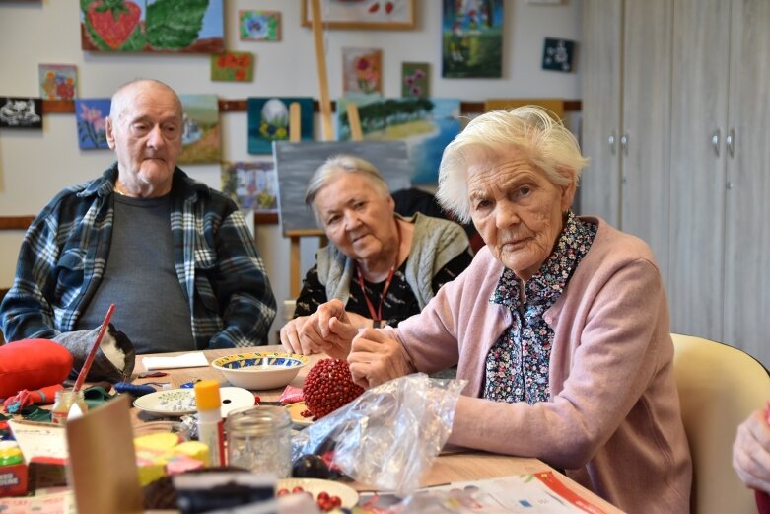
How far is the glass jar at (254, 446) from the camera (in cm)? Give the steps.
Edge pixels: (259, 405), (259, 472)
True span: about 8.6 cm
Apparent span = 472 - 405 = 67 px
Focal length: about 830 px
Distance from the camera = focal length * true span / apparent span = 830 * 8.6 / 67 = 106.5 cm
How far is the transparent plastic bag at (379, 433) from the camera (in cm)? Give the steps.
Edge pixels: (292, 438), (448, 437)
True span: about 21.9 cm
Apparent span = sqrt((448 - 292)^2 + (438 - 437)^2) = 156 px
Distance from the camera = focal length * true span / apparent span = 830 * 21.9 / 156 = 116.5 cm
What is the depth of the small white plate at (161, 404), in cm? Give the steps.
Edge pixels: (133, 406), (195, 399)
True span: about 11.3 cm
Apparent span = sqrt((195 - 133)^2 + (406 - 399)^2) = 62 px
Distance from the camera = focal length * true span / apparent span = 830 * 11.3 / 62 = 151.3 cm
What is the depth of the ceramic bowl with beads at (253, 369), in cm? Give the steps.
Edge pixels: (211, 364), (306, 364)
True span: about 19.8 cm
Apparent span = 306 - 211 = 95 px
Distance from the camera = focal length * true span / apparent span = 830 * 19.8 / 95 = 173.0 cm
